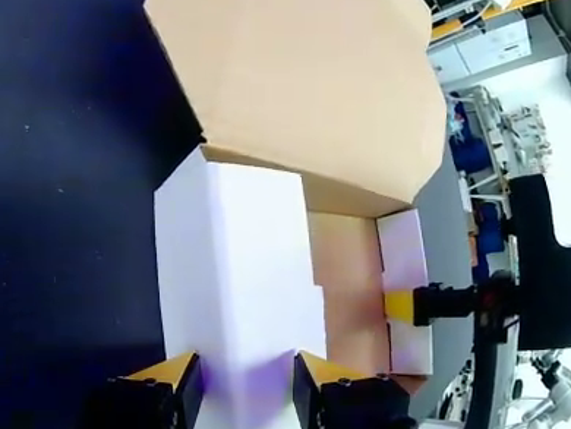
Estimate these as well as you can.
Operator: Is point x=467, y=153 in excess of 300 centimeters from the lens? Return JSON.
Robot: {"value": true}
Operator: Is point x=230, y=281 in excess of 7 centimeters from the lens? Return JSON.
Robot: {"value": true}
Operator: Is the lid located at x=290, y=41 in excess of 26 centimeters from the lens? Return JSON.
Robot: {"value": false}
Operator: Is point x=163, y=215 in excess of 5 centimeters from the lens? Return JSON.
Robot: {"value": true}
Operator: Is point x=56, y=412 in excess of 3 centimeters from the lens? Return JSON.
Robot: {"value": true}
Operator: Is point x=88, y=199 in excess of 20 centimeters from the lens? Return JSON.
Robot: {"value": false}
